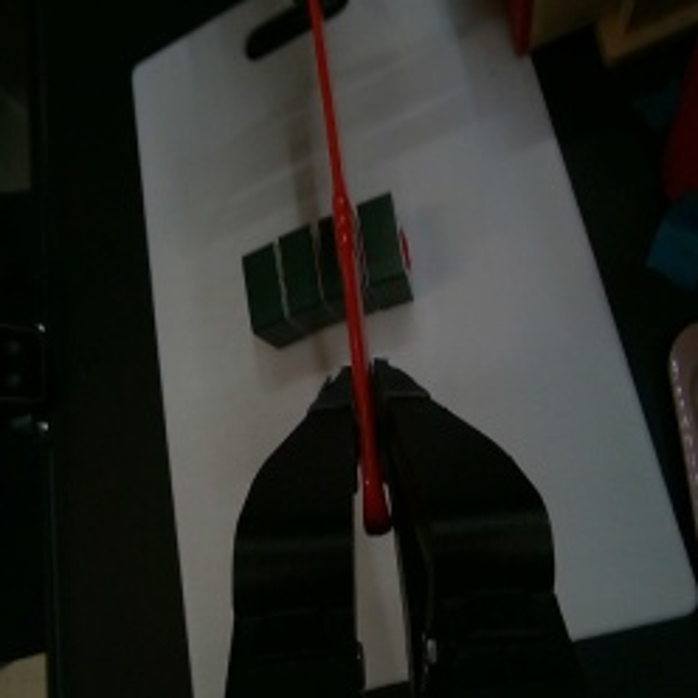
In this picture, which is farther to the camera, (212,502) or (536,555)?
(212,502)

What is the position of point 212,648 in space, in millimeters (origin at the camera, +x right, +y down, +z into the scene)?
(-79, 130, 253)

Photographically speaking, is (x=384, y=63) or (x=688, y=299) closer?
(x=688, y=299)

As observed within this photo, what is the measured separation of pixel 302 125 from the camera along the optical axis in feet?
0.94

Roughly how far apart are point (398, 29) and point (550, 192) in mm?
125

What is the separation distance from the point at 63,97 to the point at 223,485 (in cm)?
27.4

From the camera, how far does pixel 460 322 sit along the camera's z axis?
239 mm

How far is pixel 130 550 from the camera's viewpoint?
276 millimetres

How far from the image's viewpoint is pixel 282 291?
24.2 centimetres

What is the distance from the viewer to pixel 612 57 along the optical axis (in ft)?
0.79

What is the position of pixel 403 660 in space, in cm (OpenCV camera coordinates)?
(2.9, 12.5, 23.5)

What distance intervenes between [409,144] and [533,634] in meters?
0.23

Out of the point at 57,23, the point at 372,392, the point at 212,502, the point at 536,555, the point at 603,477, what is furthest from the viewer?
the point at 57,23

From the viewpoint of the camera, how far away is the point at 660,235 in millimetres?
219

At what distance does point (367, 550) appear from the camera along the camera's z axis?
9.73 inches

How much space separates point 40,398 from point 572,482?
1.135ft

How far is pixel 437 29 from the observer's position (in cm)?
27.0

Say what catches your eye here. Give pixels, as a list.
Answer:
- roll (333, 274)
